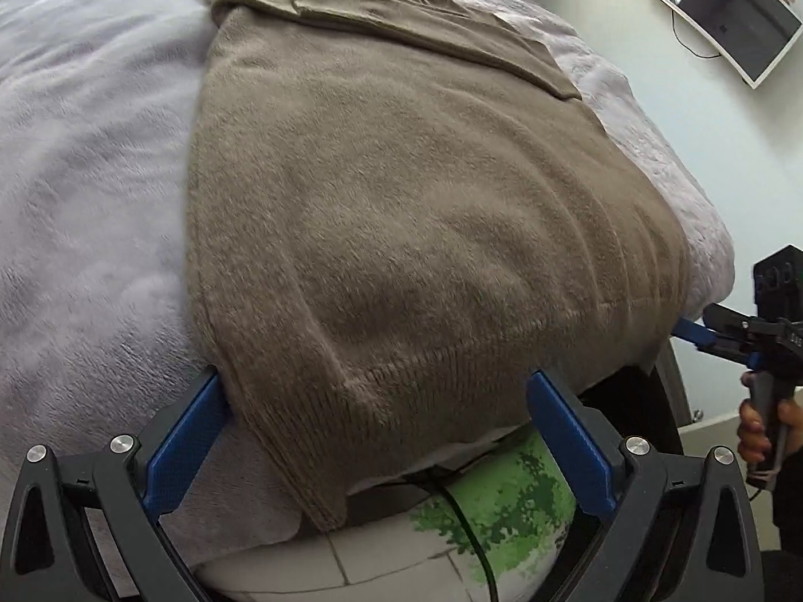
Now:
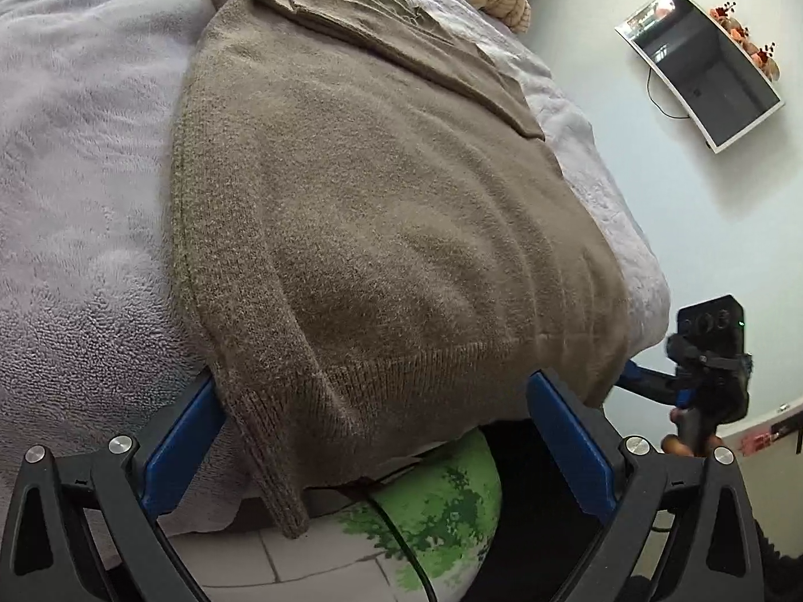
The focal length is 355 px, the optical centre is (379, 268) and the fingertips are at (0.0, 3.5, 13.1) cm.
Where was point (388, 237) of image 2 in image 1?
[425, 222]
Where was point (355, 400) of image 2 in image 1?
[405, 397]
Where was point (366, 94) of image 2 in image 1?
[386, 80]
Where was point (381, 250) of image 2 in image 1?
[419, 236]
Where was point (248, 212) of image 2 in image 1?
[262, 224]
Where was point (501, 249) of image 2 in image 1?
[550, 218]
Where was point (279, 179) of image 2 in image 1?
[305, 179]
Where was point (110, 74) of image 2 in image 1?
[122, 110]
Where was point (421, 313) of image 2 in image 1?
[468, 297]
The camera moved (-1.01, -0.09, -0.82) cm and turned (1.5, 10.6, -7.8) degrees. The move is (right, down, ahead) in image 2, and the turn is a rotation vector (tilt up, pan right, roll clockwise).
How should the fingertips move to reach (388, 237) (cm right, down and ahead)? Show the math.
Same point in image 1: (425, 222)
Lens distortion: small
With the camera's turn undone = (425, 222) rotated by (-1.5, -10.6, 7.8) degrees = (364, 234)
Shift in x = 364 − 388 = -24 px
Pixels from centre = 364 − 379 = -15 px
Depth = (focal length × move right − pixels from centre × move ahead) / shift = (355 × (-1.01) − (-15) × (-0.82)) / (-24) = (-358.55 − 12.3) / (-24) = -370.85 / (-24) = 15.5 cm
Right of the camera = (x − centre x) × depth / focal length = (388 − 379) × 15.5 / 355 = 0.4 cm
Down from the camera = (y − centre y) × depth / focal length = (237 − 268) × 15.5 / 355 = -1.4 cm
From the fingertips = (right, down, depth) − fingertips = (0.4, -1.4, 15.5) − (0.0, 3.5, 13.1) = (0.4, -4.9, 2.4) cm
Would the fingertips close on that exact spot? no
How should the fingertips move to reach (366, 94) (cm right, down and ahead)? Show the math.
Same point in image 1: (386, 80)
Lens distortion: too large to triangulate
Depth ≈ 23.4 cm
Right of the camera ≈ -0.9 cm
Down from the camera ≈ -12.6 cm
From the fingertips = (right, down, depth) − fingertips = (-0.9, -12.6, 23.4) − (0.0, 3.5, 13.1) = (-0.9, -16.1, 10.3) cm
Would the fingertips close on that exact spot? no
